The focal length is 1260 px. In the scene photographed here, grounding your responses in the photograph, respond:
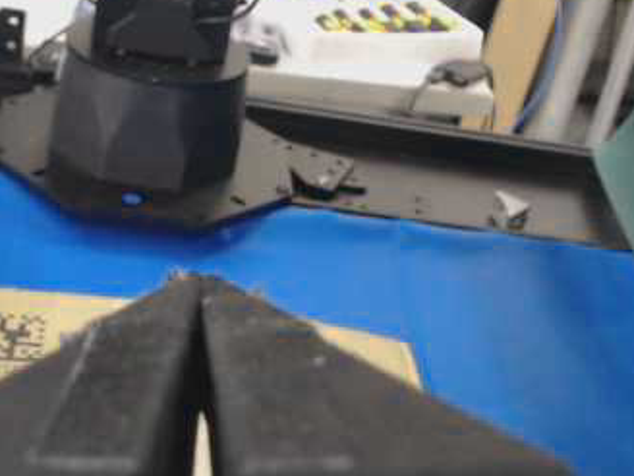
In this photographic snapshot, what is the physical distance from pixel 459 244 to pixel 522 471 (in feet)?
2.52

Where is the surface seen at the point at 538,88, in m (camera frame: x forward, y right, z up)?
(3.029, 0.520, 0.353)

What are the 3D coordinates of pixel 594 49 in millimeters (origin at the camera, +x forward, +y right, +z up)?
(3014, 645, 440)

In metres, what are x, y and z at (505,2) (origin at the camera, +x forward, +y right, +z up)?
(2.926, 0.427, 0.535)

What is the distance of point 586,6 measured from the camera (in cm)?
293.5

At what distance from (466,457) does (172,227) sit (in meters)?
0.69

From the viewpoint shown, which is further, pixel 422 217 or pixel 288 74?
pixel 288 74

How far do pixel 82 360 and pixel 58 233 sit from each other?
2.137 feet

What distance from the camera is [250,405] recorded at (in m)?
0.11

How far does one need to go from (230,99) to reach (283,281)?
0.397 ft

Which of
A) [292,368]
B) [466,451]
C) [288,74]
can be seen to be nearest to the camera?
[466,451]

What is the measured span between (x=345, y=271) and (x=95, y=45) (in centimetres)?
20.9

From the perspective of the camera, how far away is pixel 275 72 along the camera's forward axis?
120.3 cm

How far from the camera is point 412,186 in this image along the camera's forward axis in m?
0.94

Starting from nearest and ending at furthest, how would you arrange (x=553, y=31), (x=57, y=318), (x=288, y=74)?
(x=57, y=318), (x=288, y=74), (x=553, y=31)

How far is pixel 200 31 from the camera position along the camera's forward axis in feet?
2.47

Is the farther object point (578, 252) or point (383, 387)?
point (578, 252)

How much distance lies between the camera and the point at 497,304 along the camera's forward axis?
2.623 feet

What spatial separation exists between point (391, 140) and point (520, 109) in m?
2.07

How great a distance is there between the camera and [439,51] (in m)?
1.29

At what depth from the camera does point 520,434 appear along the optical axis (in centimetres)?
68.4

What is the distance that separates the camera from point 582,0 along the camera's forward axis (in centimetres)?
293.2

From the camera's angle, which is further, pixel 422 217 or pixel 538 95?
pixel 538 95
